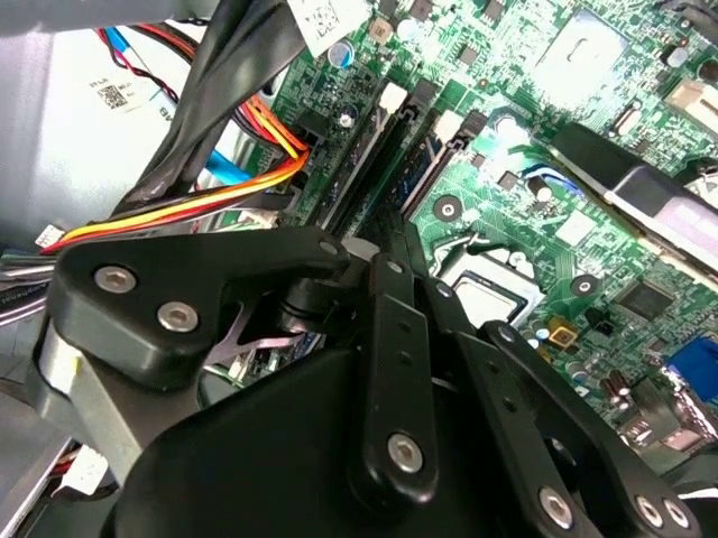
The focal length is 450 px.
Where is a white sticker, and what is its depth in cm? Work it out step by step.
Position in the image: (85, 473)
Endpoints: (70, 465), (99, 482)
Size in the image = √((99 - 70)² + (482 - 465)²) = 34 px
True size ≈ 1.3 cm
Depth = focal length × true size / size in the image = 450 × 1.3 / 34 = 17.2 cm
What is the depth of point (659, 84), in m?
0.15
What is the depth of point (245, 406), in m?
0.07
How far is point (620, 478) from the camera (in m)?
0.08
